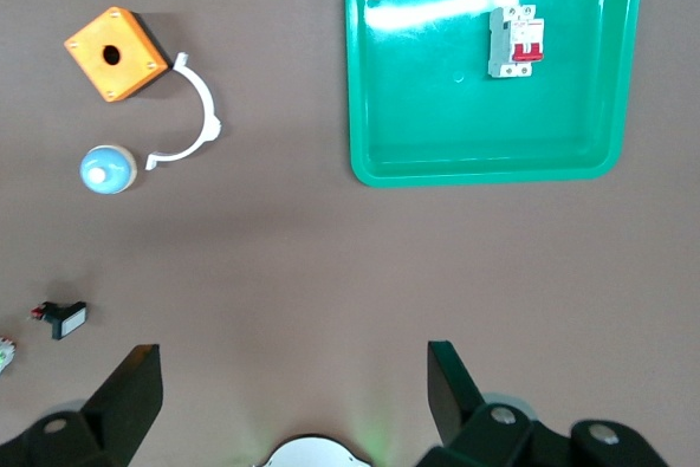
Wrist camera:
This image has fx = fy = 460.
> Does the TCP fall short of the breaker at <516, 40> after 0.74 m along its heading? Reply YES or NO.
NO
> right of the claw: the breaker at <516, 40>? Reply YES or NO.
YES
